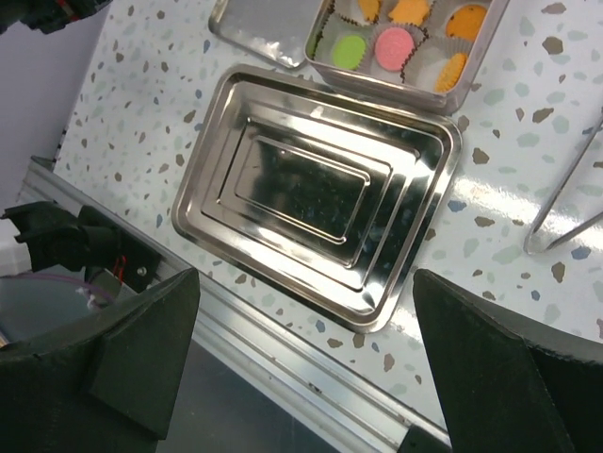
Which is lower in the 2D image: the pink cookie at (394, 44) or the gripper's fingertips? the gripper's fingertips
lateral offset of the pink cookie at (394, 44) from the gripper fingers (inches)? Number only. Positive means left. -3.8
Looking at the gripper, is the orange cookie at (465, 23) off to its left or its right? right
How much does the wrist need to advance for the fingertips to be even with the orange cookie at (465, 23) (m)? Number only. 0.336
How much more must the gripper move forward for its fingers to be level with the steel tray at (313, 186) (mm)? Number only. 261
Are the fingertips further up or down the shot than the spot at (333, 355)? up
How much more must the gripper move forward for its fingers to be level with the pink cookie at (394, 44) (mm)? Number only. 339
